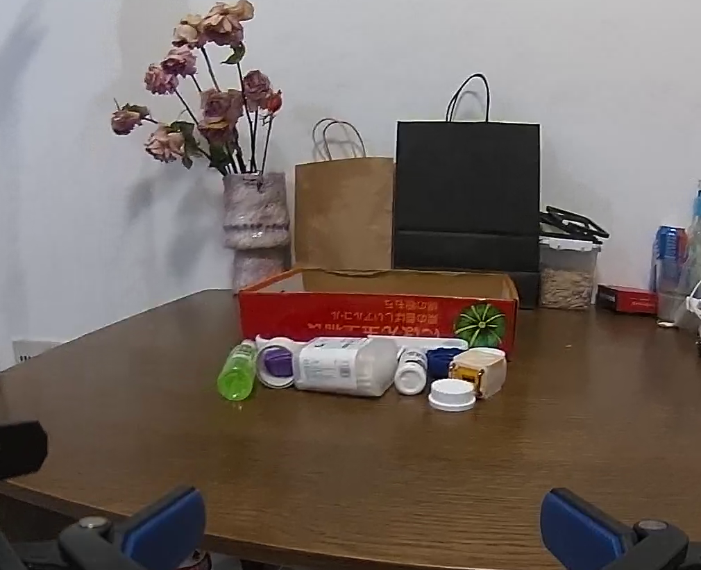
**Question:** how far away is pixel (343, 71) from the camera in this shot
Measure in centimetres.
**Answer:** It's roughly 100.0 centimeters from the lens.

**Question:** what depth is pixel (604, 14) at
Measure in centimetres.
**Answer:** Estimated at 84.3 centimeters.

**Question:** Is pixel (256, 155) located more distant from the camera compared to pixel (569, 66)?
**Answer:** Yes.

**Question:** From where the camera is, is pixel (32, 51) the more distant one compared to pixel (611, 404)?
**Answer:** Yes.

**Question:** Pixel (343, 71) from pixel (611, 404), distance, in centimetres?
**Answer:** Approximately 83.4 centimeters.

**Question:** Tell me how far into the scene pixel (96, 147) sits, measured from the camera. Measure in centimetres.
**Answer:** It's about 118.3 centimeters away.

